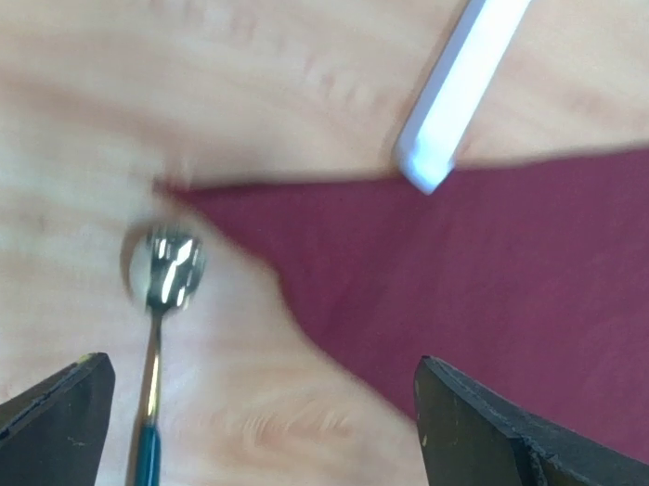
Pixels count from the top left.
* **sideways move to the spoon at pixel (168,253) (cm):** left by 5
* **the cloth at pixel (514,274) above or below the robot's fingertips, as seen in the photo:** above
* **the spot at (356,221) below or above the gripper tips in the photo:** above
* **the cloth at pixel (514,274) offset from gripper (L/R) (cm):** right by 18
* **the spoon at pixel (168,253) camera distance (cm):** 32
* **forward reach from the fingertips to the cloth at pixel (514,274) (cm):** 21
